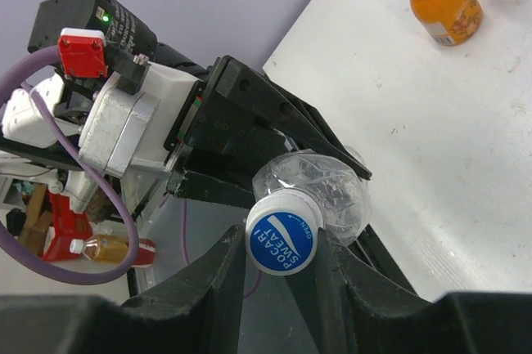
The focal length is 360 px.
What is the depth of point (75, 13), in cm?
21.5
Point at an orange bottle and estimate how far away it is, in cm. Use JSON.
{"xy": [448, 12], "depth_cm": 41.2}
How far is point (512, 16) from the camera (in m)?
0.420
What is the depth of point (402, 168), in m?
0.478
